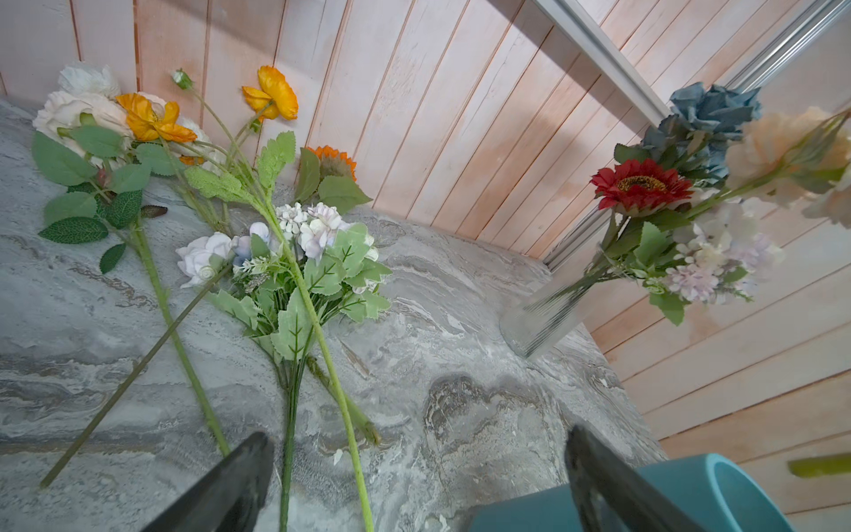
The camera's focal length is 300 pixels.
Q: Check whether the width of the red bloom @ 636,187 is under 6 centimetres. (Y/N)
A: N
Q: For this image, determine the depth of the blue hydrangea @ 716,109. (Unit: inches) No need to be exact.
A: 13 inches
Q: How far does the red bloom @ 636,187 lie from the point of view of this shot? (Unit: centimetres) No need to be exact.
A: 32 centimetres
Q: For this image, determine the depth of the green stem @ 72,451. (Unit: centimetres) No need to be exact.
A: 19 centimetres
